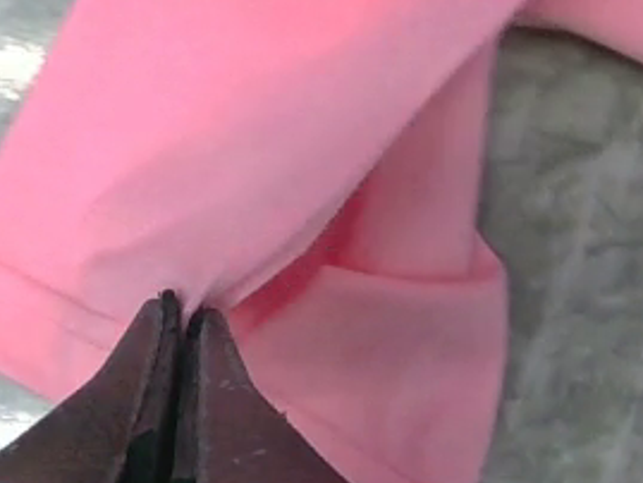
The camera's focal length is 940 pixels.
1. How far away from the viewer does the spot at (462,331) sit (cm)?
23 centimetres
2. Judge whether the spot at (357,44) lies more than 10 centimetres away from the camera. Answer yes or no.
yes
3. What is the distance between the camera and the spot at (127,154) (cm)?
22 centimetres
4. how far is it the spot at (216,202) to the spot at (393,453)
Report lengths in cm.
8 centimetres
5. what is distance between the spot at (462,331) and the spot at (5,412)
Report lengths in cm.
12 centimetres
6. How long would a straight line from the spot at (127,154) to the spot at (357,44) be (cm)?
6 centimetres
